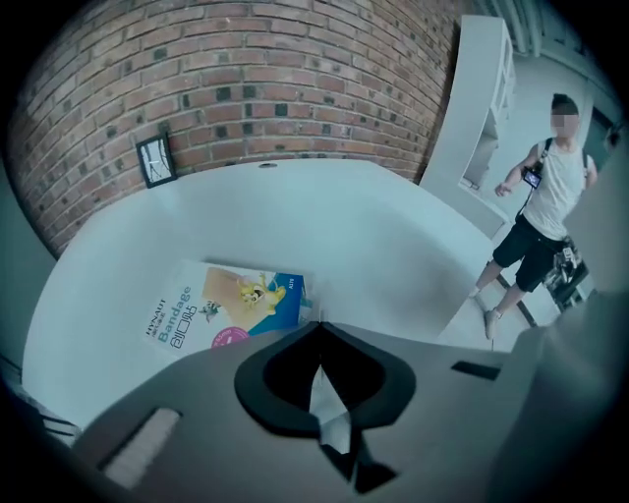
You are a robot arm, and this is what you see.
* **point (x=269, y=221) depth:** 22.4 centimetres
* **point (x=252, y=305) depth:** 12.7 centimetres
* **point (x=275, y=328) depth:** 12.0 centimetres
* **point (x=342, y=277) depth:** 16.5 centimetres
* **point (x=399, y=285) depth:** 16.3 centimetres
